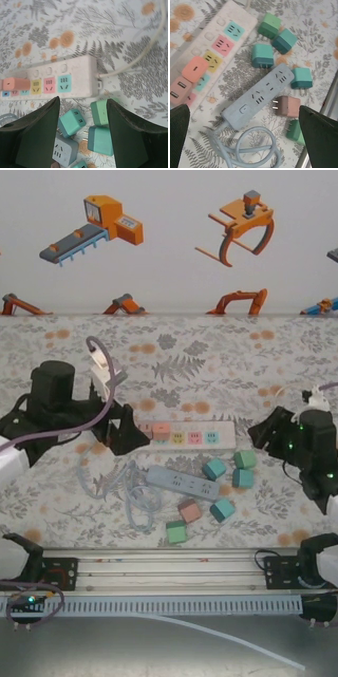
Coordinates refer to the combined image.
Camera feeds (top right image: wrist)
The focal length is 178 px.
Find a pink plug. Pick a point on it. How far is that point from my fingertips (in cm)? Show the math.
Where the fingertips would meet: pixel (243, 108), depth ≈ 14.9 cm
Pink plug: pixel (194, 69), depth ≈ 27.6 cm
Ahead = object depth - fingertip depth = 27.6 - 14.9 = 12.7 cm
Right of the fingertips ≈ -7.4 cm
Down from the fingertips ≈ -4.5 cm
Straight-line distance = sqrt(ahead^2 + right^2 + down^2) = sqrt(12.7^2 + (-7.4)^2 + (-4.5)^2) = 15.4 cm
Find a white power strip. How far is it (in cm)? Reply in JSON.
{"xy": [240, 14], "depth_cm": 37.3}
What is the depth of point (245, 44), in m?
0.396
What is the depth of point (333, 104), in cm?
43.1
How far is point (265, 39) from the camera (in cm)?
41.5
